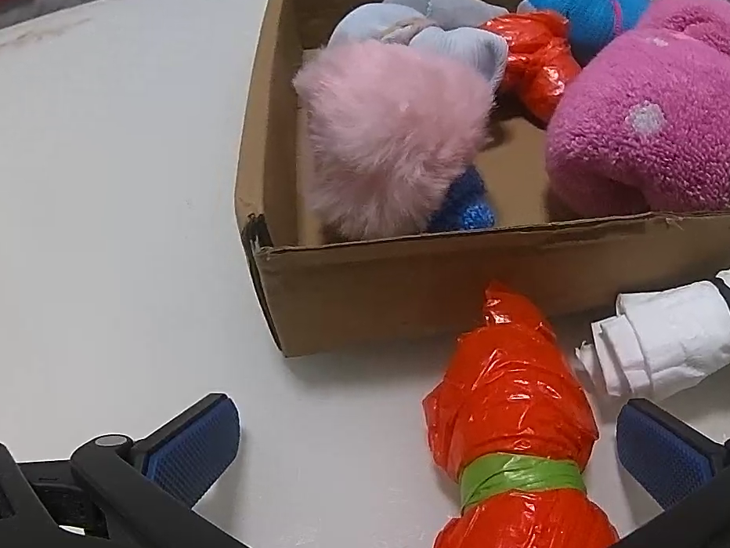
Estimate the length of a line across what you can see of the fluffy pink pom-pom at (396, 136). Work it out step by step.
Physical span: about 5.3 cm
Edge pixels: (310, 146), (485, 126)
Span in pixels = sqrt((485 - 310)^2 + (146 - 126)^2) = 176 px
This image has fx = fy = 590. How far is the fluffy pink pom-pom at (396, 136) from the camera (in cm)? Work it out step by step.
Depth = focal length * physical span / span in pixels = 590 * 5.3 / 176 = 17.8 cm
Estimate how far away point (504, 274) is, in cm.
15.2
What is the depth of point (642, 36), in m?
0.188
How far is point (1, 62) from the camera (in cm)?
36.1
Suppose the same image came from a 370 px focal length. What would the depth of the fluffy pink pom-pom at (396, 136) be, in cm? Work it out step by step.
Depth = focal length * physical span / span in pixels = 370 * 5.3 / 176 = 11.1 cm
